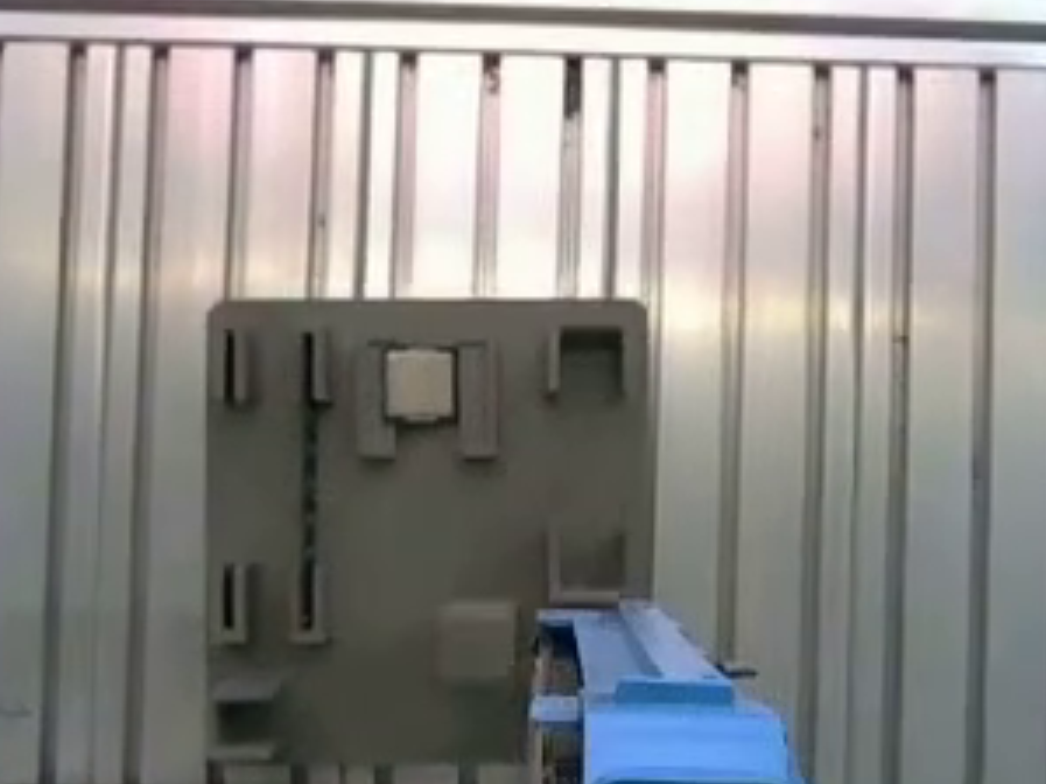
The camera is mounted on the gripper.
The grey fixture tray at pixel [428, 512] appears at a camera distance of 0.65 m.
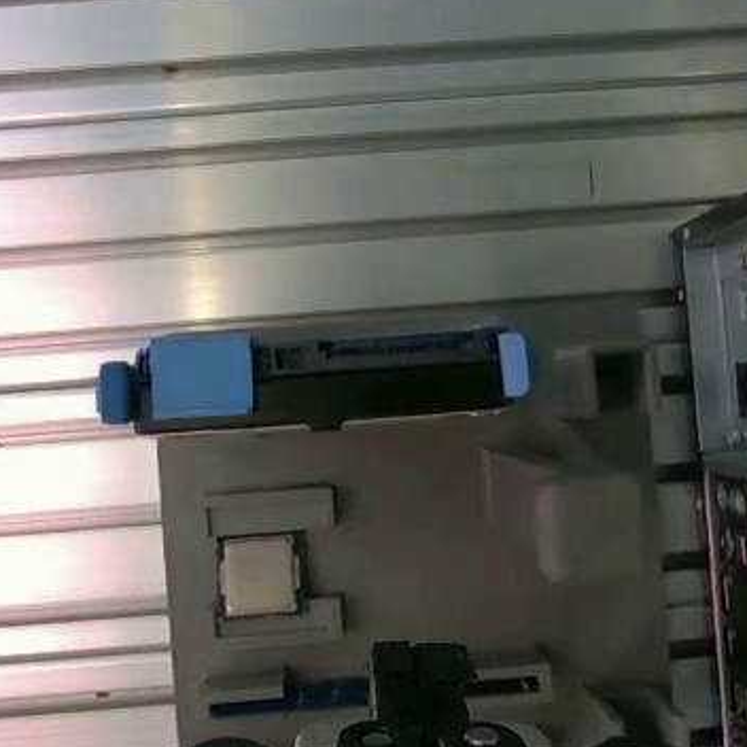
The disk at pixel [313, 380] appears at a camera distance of 0.22 m.
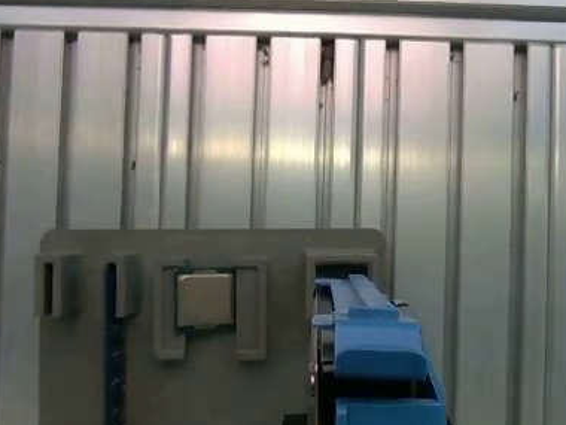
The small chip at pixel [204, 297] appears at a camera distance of 0.34 m.
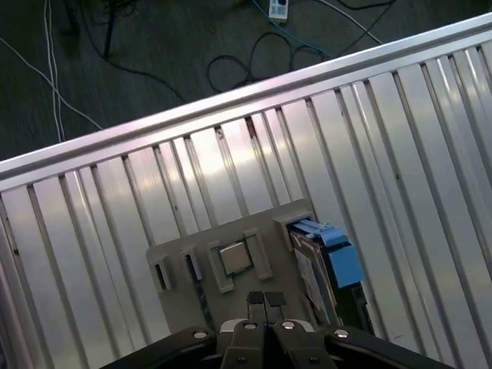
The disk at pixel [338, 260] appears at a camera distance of 0.22 m.
